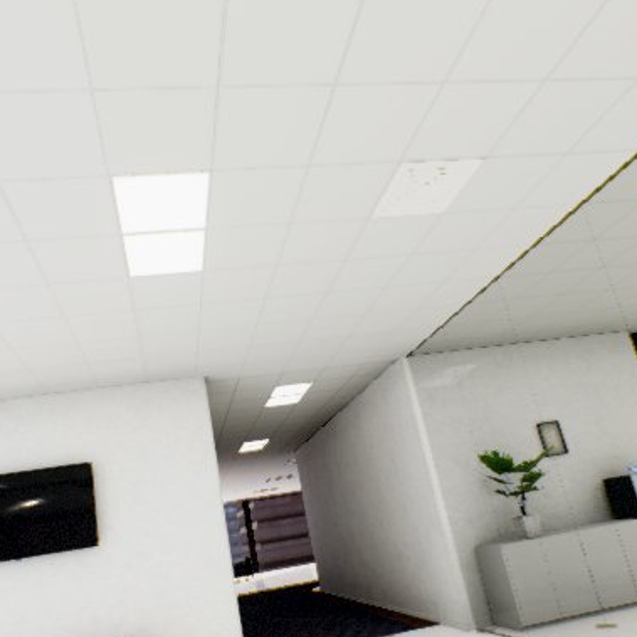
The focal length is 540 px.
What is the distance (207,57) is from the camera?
2168 millimetres

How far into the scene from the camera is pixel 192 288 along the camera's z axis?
380cm

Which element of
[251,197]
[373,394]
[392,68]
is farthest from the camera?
[373,394]

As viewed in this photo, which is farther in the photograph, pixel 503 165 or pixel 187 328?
pixel 187 328

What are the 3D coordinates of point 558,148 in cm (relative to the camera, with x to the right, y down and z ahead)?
(129, -90, 328)

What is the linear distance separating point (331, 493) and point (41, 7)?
8.73 metres

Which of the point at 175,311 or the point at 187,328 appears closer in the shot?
the point at 175,311

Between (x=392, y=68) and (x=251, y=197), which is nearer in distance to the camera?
(x=392, y=68)

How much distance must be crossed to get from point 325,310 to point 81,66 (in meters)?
2.91

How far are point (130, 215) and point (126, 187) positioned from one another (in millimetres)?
238

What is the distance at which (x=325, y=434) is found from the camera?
9523 millimetres

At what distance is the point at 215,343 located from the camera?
4.85 m

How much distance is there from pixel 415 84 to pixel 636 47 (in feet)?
3.20

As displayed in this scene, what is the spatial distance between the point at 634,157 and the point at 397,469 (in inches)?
170

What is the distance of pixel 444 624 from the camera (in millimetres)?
5764

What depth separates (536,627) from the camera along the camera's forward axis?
5.04 meters

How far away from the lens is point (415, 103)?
2.68 meters

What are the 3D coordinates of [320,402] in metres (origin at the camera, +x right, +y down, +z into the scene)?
(0.00, 1.26, 7.82)

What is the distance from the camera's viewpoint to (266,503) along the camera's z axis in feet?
246

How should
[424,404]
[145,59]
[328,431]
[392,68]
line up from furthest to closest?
1. [328,431]
2. [424,404]
3. [392,68]
4. [145,59]

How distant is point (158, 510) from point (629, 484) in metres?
4.97

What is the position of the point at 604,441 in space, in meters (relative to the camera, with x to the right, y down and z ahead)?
(3.33, 1.50, 6.64)

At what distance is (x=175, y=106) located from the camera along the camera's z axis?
2.33 meters
